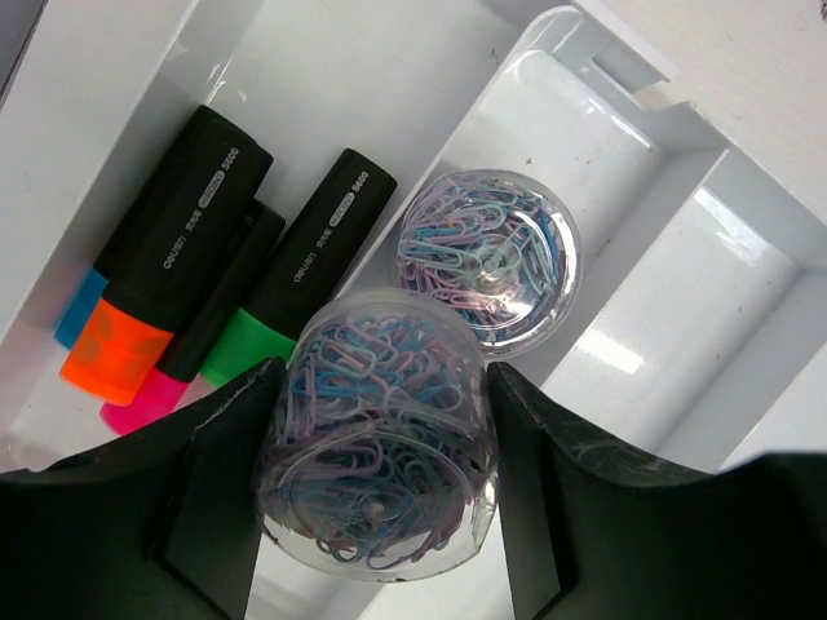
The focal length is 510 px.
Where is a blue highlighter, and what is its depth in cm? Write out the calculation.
Position in the image: (133, 229)
Edge pixels: (56, 340), (214, 113)
Span in the image = √((214 - 56)² + (340 - 113)²) = 277 px
Real span ≈ 10.5 cm
Distance from the camera = focal length · real span / span in the image = 510 · 10.5 / 277 = 19.3 cm
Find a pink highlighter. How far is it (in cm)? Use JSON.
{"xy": [251, 244], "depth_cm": 18.6}
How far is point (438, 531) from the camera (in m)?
0.107
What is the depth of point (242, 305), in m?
0.191
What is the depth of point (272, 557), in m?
0.096
